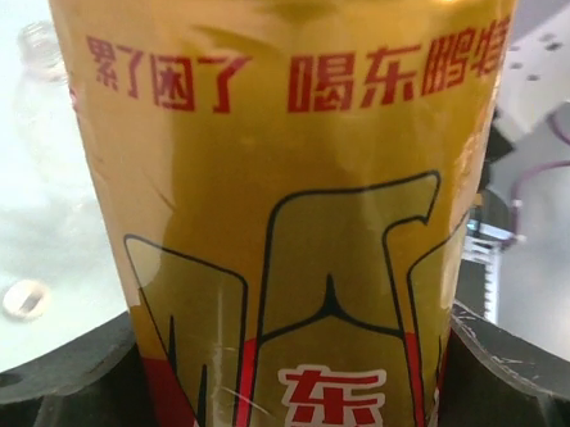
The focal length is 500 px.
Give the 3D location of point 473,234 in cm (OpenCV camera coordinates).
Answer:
(19.9, 2.2, 52.1)

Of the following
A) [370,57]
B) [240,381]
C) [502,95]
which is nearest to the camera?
[370,57]

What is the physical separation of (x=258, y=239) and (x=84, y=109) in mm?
30

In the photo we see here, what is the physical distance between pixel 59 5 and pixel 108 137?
17 millimetres

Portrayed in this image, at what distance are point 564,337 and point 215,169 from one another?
1.654ft

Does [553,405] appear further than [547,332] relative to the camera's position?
No

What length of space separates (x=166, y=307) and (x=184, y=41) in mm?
42

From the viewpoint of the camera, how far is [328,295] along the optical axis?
0.073 m

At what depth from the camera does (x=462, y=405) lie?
95 mm

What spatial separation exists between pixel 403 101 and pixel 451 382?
0.066m

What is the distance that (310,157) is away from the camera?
2.47 inches

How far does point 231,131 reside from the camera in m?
0.061

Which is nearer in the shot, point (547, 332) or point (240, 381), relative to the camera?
point (240, 381)

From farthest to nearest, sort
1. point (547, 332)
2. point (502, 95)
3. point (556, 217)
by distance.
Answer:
point (556, 217), point (547, 332), point (502, 95)

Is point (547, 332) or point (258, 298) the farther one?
point (547, 332)

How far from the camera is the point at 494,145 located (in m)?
0.428

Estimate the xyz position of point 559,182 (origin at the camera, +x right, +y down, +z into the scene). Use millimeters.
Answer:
(329, -37, 584)

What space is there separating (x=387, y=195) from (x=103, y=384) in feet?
0.179

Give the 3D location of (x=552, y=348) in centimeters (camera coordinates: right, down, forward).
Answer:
(25.4, 12.8, 45.7)

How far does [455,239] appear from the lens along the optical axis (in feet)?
0.257

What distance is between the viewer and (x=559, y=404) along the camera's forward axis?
59mm

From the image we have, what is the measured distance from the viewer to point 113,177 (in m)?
0.072

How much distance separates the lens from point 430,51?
0.060 metres
